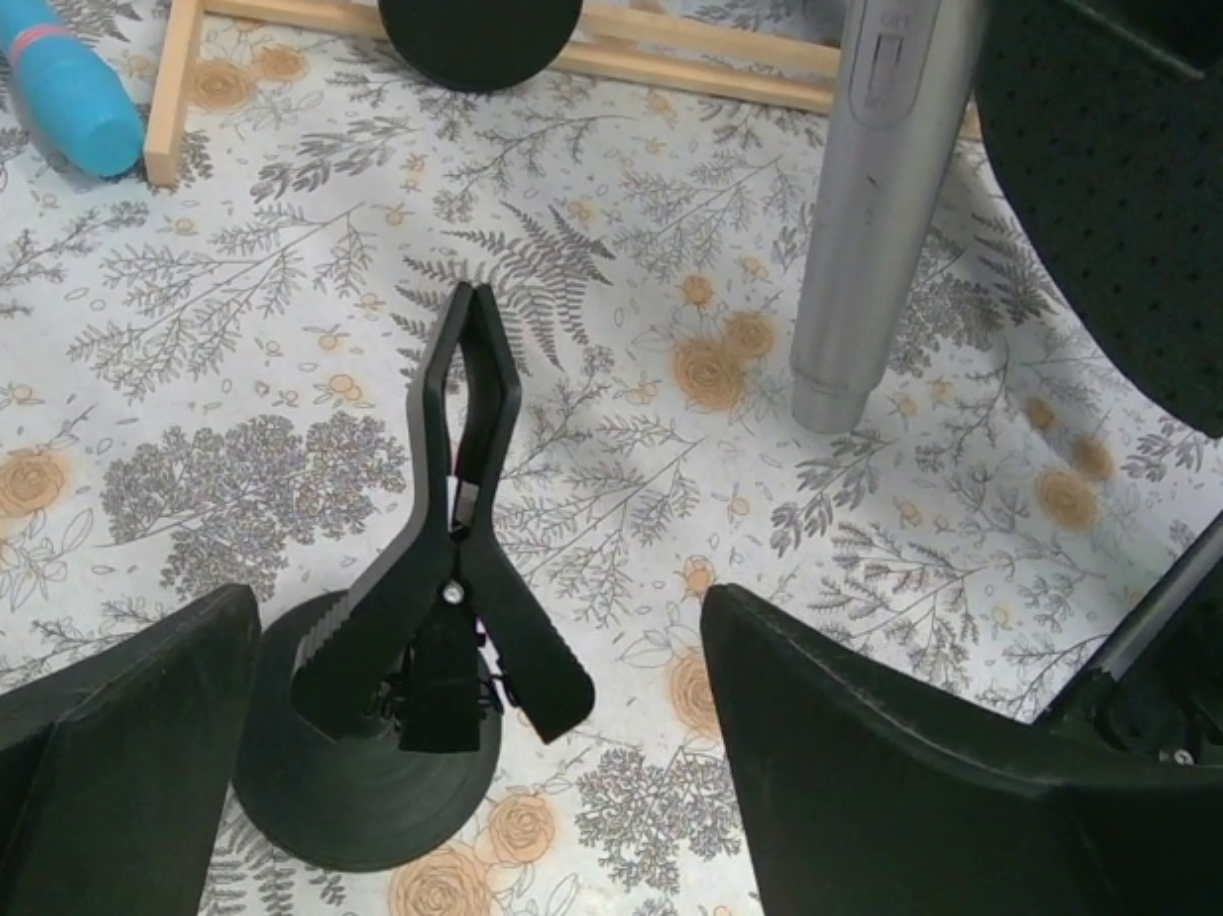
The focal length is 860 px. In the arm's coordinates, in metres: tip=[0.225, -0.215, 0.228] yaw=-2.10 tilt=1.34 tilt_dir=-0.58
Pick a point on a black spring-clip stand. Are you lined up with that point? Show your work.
Black spring-clip stand: pixel (456, 575)
Where the gripper would land if lowered straight down: (485, 592)
Offset right in the image ~ -0.006 m
Offset up in the image ~ 0.000 m
Image right, in the arm's axes = (cos(yaw), sin(yaw)) = (cos(-2.10), sin(-2.10)) = (-0.505, -0.863)
Image up, in the arm's axes = (-sin(yaw), cos(yaw)) = (0.863, -0.505)
Move = offset right * image right + offset up * image up = -0.006 * (-0.505, -0.863) + 0.000 * (0.863, -0.505) = (0.003, 0.005) m
Target = tip + move = (0.225, -0.215) + (0.003, 0.005) = (0.228, -0.210) m
Length of the move = sqrt(0.003**2 + 0.005**2) = 0.006 m
Lined up (within 0.02 m)? 0.006 < 0.02, so yes
